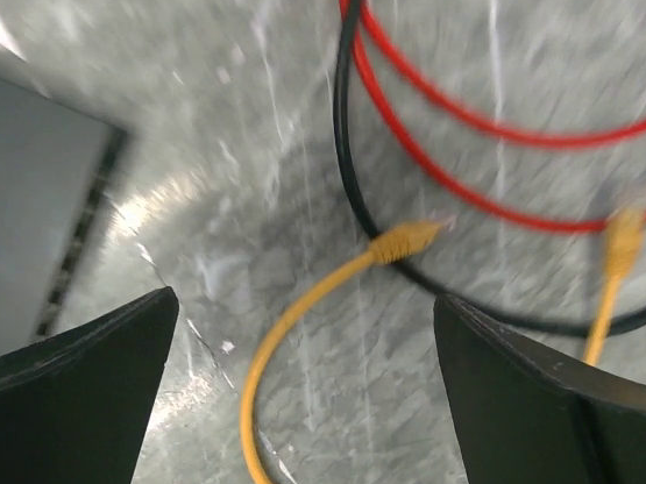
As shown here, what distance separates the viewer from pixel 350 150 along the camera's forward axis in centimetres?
20.8

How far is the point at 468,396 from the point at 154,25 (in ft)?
0.605

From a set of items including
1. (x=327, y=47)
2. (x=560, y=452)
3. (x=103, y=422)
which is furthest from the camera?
(x=327, y=47)

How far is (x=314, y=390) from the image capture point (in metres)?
0.221

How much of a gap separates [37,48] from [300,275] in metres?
0.145

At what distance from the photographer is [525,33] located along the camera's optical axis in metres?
0.212

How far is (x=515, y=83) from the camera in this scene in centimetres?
21.5

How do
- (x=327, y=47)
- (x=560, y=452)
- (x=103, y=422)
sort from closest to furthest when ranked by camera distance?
(x=560, y=452)
(x=103, y=422)
(x=327, y=47)

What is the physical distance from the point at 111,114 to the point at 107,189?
0.031 m

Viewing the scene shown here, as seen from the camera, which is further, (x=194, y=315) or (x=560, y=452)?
(x=194, y=315)

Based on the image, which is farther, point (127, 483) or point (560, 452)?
point (127, 483)

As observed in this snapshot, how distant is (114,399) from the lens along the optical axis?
0.350 feet

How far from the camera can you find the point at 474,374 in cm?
10.9

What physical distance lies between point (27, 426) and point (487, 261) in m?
0.200

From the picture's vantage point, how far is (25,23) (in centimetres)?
18.3

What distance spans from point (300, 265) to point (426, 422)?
0.105m

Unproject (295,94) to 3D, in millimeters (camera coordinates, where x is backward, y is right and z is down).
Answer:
(-201, -12, -65)

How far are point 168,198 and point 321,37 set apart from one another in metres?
0.097

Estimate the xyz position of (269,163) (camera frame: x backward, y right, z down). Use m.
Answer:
(-0.204, -0.024, -0.035)

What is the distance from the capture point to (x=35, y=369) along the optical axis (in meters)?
0.081

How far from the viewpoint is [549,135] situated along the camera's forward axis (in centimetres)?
22.0

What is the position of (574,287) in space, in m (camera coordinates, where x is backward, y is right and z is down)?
(-0.233, 0.130, 0.024)

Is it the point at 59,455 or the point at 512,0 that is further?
the point at 512,0
